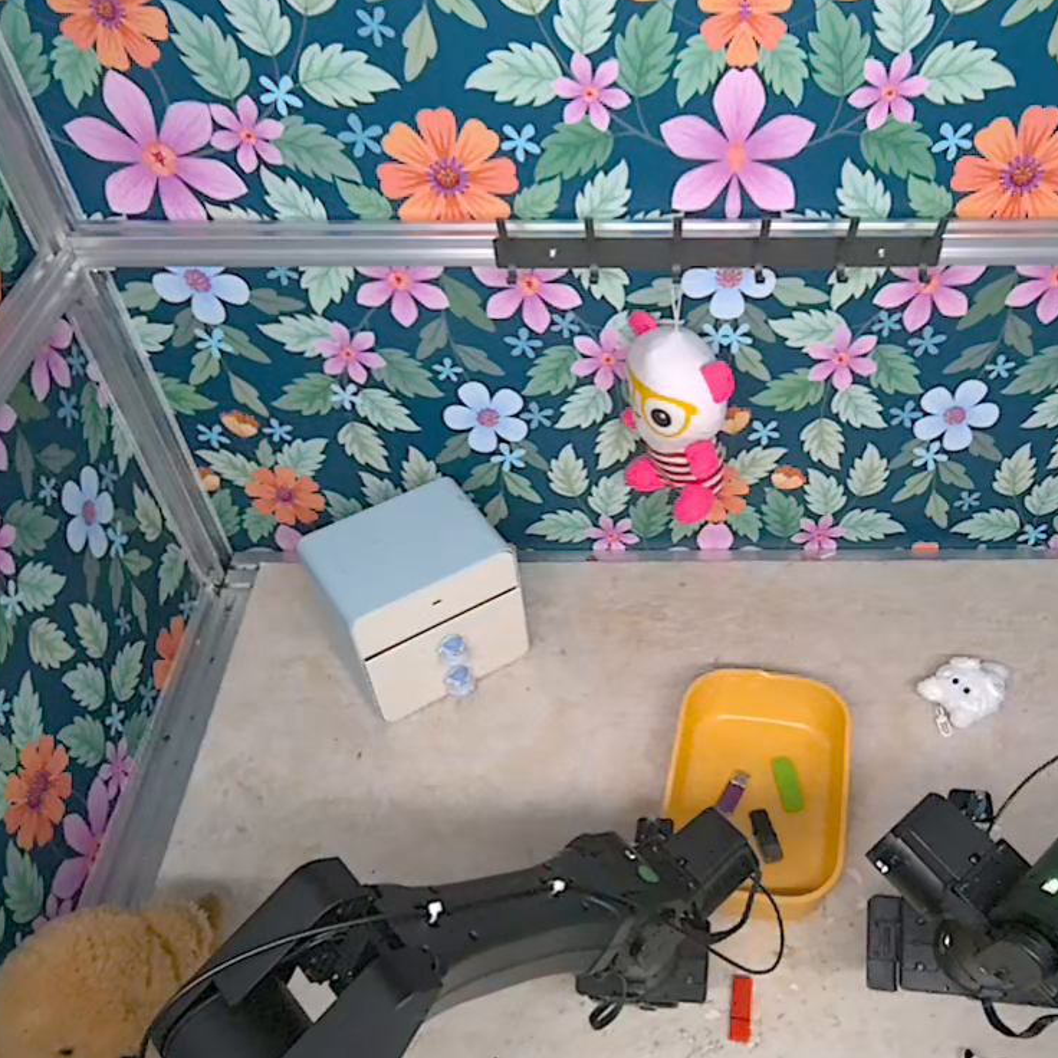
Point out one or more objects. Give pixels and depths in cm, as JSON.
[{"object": "black hook rail", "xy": [590, 250], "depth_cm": 93.6}, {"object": "pink white doll toy", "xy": [680, 387], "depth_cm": 98.3}, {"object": "white plush sheep toy", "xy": [968, 693], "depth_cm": 106.5}]
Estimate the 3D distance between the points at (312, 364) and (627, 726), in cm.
48.8
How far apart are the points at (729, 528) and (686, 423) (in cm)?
26.1
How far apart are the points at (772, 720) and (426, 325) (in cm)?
52.1
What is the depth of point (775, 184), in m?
0.930
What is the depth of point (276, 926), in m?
0.497
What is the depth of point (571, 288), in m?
1.012
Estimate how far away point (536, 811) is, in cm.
102.5
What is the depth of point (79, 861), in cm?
101.7
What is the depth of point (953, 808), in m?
0.656
